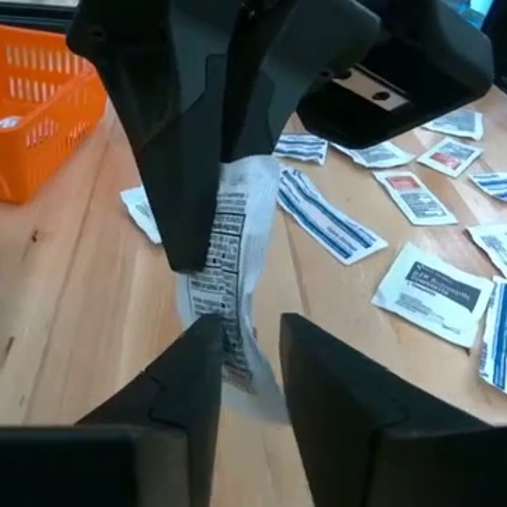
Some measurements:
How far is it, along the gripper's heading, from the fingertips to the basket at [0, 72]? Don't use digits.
thirty centimetres
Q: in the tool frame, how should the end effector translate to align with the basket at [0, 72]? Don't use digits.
left: eighteen centimetres, up: seven centimetres
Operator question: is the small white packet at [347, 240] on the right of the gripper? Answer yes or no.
yes
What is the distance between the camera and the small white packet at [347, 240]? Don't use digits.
twenty-eight centimetres
